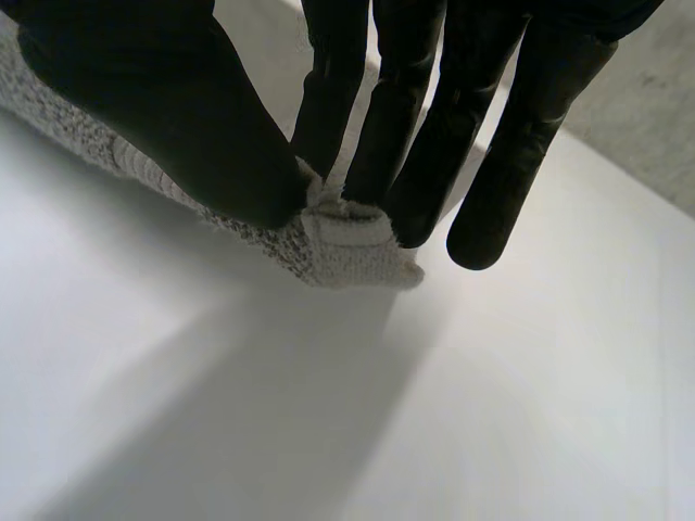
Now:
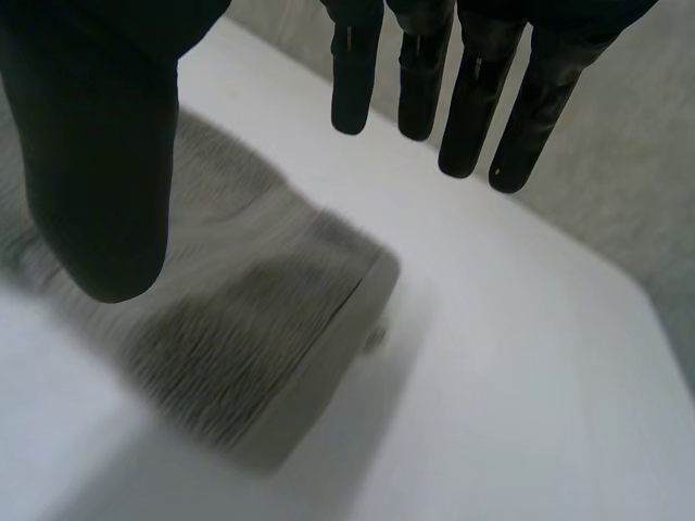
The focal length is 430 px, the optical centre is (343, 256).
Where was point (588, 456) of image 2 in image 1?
[654, 367]
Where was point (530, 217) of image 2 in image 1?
[619, 174]
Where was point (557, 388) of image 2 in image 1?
[632, 313]
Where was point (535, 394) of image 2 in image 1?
[612, 313]
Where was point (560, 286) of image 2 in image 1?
[644, 236]
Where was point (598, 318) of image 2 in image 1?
[680, 269]
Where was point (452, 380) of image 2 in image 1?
[540, 289]
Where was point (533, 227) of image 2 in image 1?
[622, 183]
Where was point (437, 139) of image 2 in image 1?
hidden
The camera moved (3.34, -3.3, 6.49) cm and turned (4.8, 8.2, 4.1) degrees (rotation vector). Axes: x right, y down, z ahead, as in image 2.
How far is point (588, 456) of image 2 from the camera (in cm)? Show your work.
In image 1: (654, 367)
Lens distortion: small
Corrected for the turn = (654, 367) rotated by (-4.8, -8.2, -4.1) degrees = (582, 376)
Shift in y = 376 - 456 = -80 px
Pixels from centre = 376 - 256 = 120 px
Depth = (focal length * move down - pixels from centre * move ahead) / shift = (430 * (-3.3) - 120 * 6.49) / (-80) = (-1419 - 778.8) / (-80) = -2197.8 / (-80) = 27.5 cm
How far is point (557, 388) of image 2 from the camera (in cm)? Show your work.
In image 1: (632, 313)
Lens distortion: small
Corrected for the turn = (632, 313) rotated by (-4.8, -8.2, -4.1) degrees = (557, 327)
Shift in y = 327 - 388 = -61 px
Pixels from centre = 327 - 256 = 71 px
Depth = (focal length * move down - pixels from centre * move ahead) / shift = (430 * (-3.3) - 71 * 6.49) / (-61) = (-1419 - 460.79) / (-61) = -1879.79 / (-61) = 30.8 cm
